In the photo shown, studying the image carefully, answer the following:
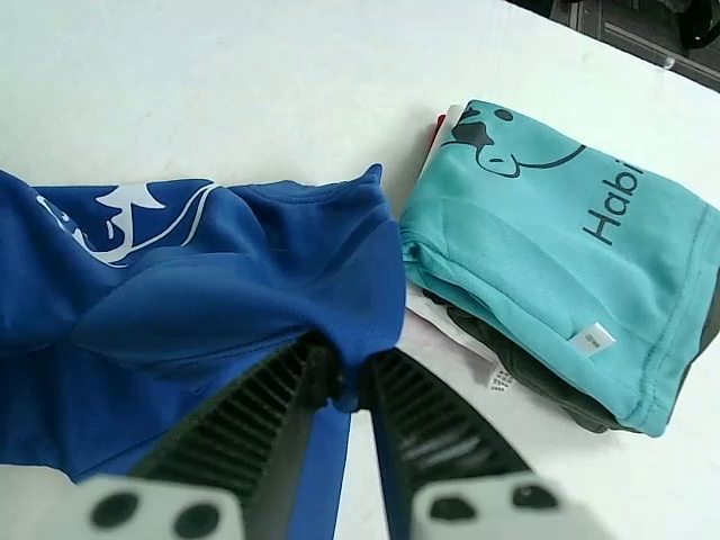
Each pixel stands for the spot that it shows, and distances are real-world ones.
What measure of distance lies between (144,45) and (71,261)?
0.520ft

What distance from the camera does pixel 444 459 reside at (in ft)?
0.285

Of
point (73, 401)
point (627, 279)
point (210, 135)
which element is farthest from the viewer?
point (210, 135)

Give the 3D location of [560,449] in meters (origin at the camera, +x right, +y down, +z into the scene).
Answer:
(0.111, 0.105, 0.299)

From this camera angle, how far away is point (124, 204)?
0.271 metres

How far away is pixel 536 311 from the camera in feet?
0.761

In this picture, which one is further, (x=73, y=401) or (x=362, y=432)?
(x=362, y=432)

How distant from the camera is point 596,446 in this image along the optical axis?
1.000 ft

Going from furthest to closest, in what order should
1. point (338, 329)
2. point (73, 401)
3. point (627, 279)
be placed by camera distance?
1. point (627, 279)
2. point (73, 401)
3. point (338, 329)

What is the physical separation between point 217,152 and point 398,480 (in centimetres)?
26.4

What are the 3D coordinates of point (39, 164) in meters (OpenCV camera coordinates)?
(-0.180, -0.058, 0.277)

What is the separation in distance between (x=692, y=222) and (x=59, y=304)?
1.076 ft

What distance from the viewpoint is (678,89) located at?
1.407 feet

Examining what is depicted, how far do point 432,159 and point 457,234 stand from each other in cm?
6.7

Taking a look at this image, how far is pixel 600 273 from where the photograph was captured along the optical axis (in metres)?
0.261

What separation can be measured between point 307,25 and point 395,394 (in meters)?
0.319

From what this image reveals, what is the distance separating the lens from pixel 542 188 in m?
0.282

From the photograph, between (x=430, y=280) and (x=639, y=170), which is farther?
(x=639, y=170)

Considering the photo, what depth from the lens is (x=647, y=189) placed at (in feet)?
0.949

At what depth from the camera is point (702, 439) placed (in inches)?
12.79

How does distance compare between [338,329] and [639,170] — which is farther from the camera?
[639,170]

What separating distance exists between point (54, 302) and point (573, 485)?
0.946ft

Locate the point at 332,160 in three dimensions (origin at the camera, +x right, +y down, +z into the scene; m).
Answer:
(-0.024, -0.070, 0.324)
